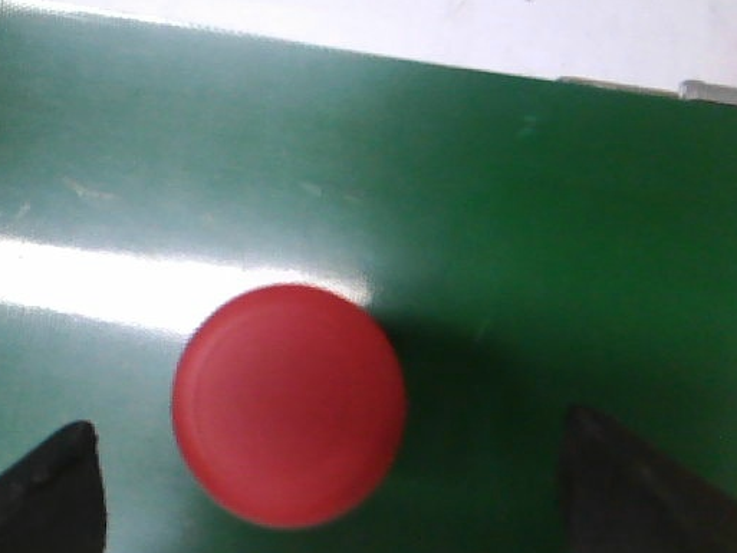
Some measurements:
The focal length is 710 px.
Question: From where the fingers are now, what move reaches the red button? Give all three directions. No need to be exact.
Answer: Left 9 mm, up 10 mm, forward 8 mm.

